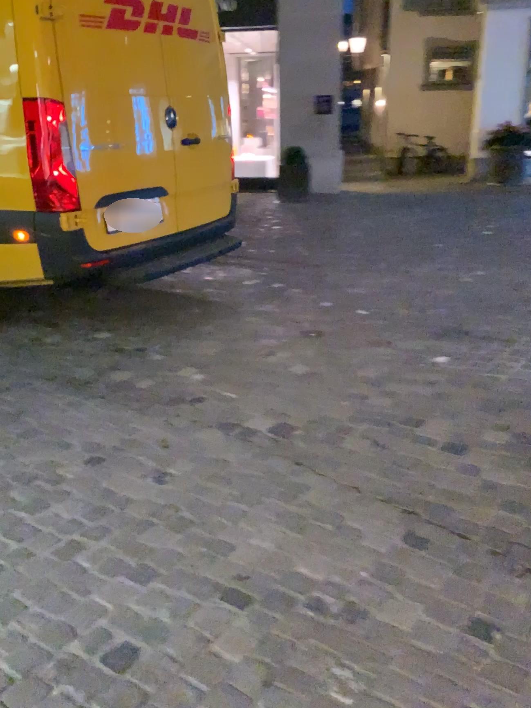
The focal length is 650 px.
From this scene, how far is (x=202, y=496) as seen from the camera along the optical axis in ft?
7.86

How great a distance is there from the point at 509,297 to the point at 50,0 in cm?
350

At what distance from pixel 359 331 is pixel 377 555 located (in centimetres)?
213

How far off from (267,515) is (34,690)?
0.95m

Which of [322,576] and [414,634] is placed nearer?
[414,634]

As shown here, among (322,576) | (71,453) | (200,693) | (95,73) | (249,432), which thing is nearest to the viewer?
(200,693)

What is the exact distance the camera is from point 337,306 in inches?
178

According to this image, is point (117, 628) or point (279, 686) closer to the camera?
point (279, 686)

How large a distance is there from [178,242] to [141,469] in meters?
1.81

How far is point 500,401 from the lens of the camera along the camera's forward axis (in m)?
3.07

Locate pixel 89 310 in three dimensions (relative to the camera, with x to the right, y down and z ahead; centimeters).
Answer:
(-125, -31, 461)

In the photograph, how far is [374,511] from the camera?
2.29m

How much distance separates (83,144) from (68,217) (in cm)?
39

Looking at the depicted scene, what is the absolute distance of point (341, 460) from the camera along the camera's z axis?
2635 mm

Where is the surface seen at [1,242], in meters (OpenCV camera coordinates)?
(-1.54, -0.65, 3.75)

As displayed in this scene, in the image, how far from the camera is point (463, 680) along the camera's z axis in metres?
1.60

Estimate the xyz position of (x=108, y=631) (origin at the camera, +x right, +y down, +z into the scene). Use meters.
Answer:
(-0.42, 0.74, 1.73)

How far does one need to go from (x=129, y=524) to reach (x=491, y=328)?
2.75 m

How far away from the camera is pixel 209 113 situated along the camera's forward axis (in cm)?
400

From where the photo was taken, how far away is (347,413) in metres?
3.00

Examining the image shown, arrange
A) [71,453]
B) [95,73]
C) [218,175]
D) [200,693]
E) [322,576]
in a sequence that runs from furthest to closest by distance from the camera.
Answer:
[218,175] → [95,73] → [71,453] → [322,576] → [200,693]

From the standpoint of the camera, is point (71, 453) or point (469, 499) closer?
point (469, 499)

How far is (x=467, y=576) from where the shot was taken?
196 centimetres
